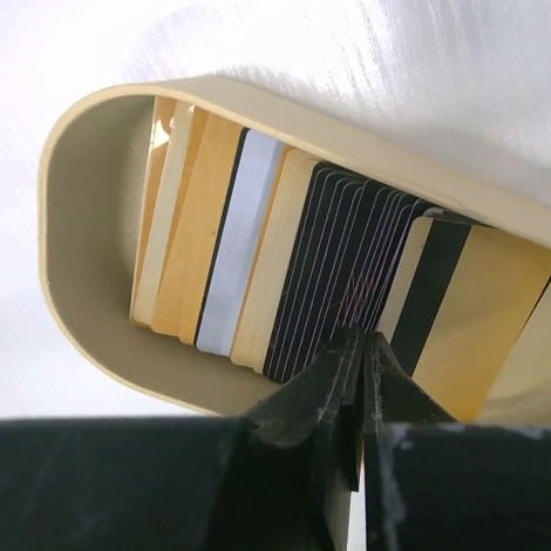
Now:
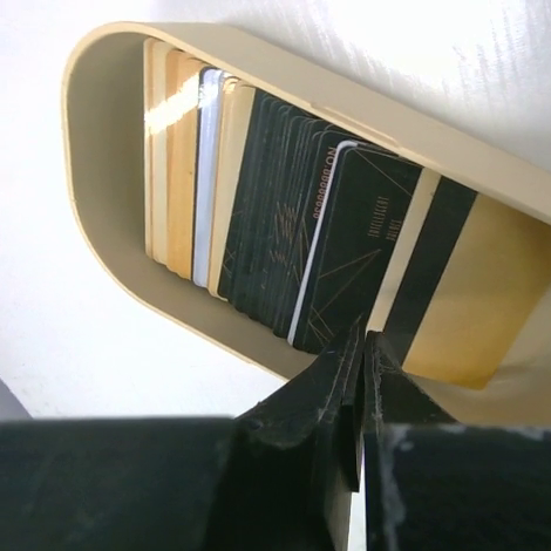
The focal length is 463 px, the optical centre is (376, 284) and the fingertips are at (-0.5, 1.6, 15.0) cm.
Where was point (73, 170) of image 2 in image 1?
[48, 250]
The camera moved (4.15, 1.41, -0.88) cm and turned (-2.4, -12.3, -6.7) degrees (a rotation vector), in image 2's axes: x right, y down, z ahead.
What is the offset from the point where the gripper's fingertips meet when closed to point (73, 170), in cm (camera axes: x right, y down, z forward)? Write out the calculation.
Same point in image 1: (48, 250)
Lens distortion: small
Corrected for the turn = (48, 250) rotated by (2.4, 12.3, 6.7) degrees = (184, 207)
Parallax in x = 184 - 73 = 111 px
Pixels from centre = 184 - 376 = -192 px
Depth = (focal length · move right - pixels from centre · move ahead) / parallax = (463 · 4.15 - (-192) · (-0.88)) / 111 = (1921.45 - 168.96) / 111 = 1752.49 / 111 = 15.8 cm
Right of the camera = (x - centre x) · depth / focal length = (73 - 376) · 15.8 / 463 = -10.3 cm
Down from the camera = (y - centre y) · depth / focal length = (170 - 284) · 15.8 / 463 = -3.9 cm
From the fingertips = (right, down, depth) - fingertips = (-10.3, -3.9, 15.8) - (-0.5, 1.6, 15.0) = (-9.8, -5.5, 0.8) cm
Between the fingers? no
